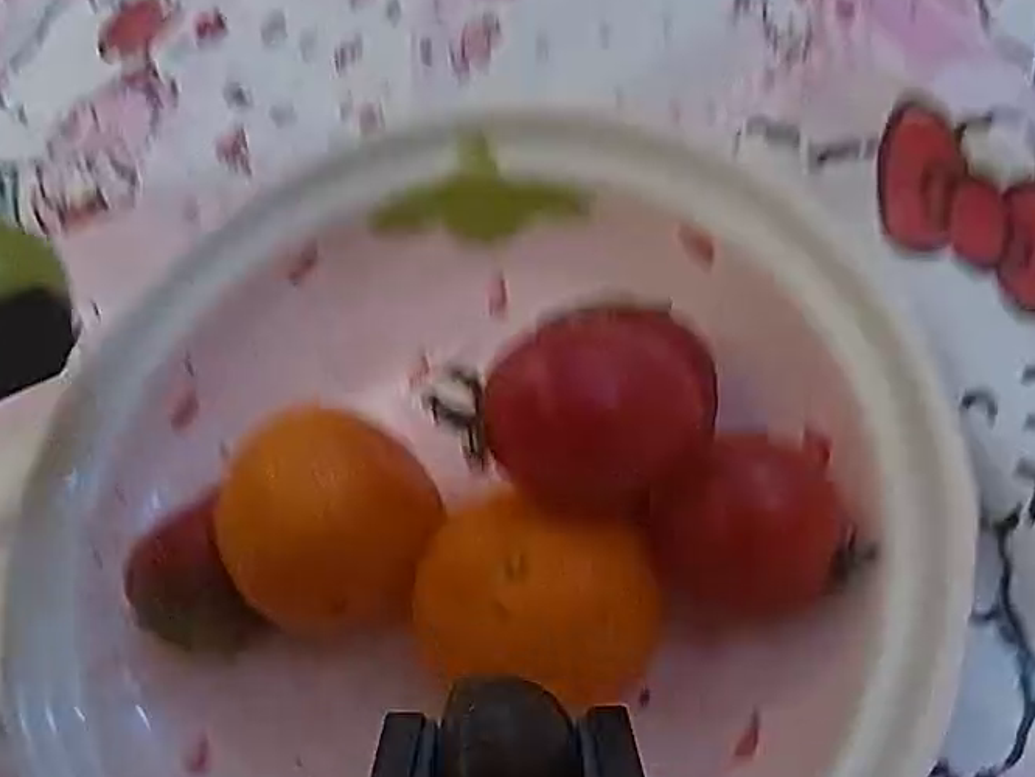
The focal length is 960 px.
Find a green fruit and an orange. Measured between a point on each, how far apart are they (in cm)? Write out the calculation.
Green fruit: at (3, 260), depth ≈ 17.4 cm
Orange: at (324, 512), depth ≈ 16.6 cm
Difference in the image plane ≈ 8.8 cm
Depth difference = 17.4 - 16.6 = 0.8 cm
Straight-line distance = sqrt(difference in the image plane^2 + depth difference^2) = sqrt(8.8^2 + 0.8^2) = 8.8 cm
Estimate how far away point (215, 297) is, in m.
0.22
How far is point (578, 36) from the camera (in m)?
0.21
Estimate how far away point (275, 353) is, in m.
0.22
